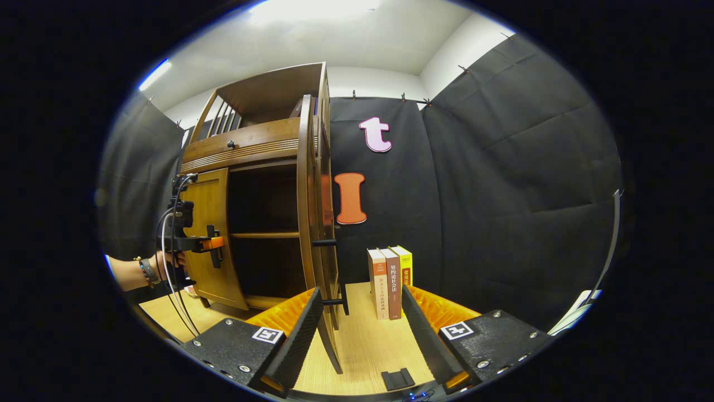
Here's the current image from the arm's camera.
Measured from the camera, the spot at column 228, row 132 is 45.6 centimetres away.
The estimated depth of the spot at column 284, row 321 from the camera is 8.7 centimetres.
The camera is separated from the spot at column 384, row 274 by 50.9 centimetres.
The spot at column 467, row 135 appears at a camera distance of 79.4 centimetres.
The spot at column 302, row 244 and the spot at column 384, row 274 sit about 41.1 centimetres from each other.
